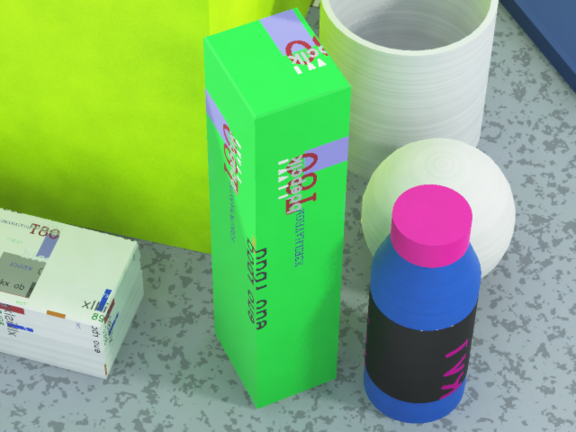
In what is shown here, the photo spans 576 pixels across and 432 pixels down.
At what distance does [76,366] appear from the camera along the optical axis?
74.9 centimetres

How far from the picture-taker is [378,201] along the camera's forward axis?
748mm

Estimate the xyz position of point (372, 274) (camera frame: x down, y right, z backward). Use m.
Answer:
(0.023, 0.033, -0.691)

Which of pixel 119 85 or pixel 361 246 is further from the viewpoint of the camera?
pixel 361 246

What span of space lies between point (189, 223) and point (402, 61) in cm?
11.6

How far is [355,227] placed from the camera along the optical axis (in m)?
0.805

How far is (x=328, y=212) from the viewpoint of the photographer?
2.176 ft

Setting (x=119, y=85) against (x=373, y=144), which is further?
(x=373, y=144)

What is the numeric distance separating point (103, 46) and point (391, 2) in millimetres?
178

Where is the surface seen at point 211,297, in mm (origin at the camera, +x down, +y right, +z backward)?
(35, -33, -778)

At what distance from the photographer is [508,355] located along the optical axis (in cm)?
76.0

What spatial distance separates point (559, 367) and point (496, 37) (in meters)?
0.199

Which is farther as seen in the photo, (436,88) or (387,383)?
(436,88)

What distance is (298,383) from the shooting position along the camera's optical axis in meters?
0.740

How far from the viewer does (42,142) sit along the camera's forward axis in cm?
76.4

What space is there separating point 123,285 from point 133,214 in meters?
0.052

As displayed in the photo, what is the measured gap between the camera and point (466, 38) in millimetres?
764
